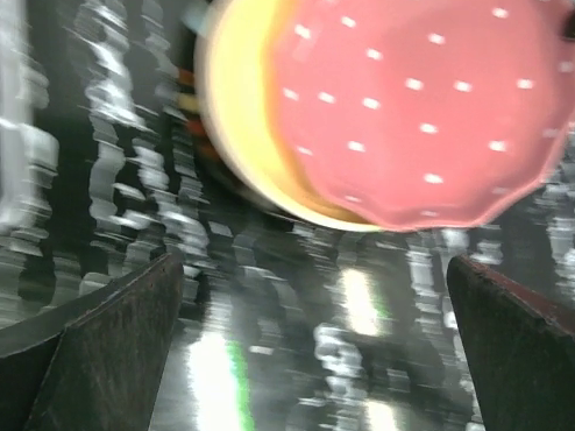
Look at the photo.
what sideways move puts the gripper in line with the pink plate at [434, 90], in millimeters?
I'd say 71 mm right.

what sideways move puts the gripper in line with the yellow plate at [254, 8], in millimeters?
I'd say 46 mm left.

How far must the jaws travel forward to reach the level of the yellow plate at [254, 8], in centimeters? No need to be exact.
The yellow plate at [254, 8]: 21 cm.

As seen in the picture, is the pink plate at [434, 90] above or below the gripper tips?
In the picture, the pink plate at [434, 90] is above the gripper tips.

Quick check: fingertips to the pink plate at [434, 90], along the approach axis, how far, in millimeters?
Roughly 164 mm.

